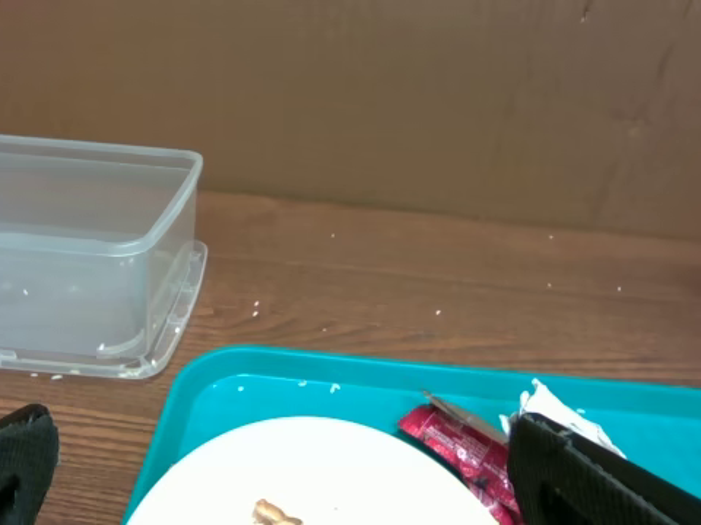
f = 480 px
how far till the fingertips are even with the teal tray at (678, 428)
Give it in millimetres. Roughly is fine. -> 169 millimetres
What move do the gripper fingers need, in their own frame, to reach the red wrapper at (473, 452)? Give it in millimetres. Roughly is fine. -> 109 millimetres to the right, 144 millimetres down, 125 millimetres forward
need to line up on the white plate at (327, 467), how much each way
Give it in millimetres. Roughly is fine. -> 24 millimetres to the right, 144 millimetres down
gripper has to go right for the teal tray? Reply YES or NO. -> YES
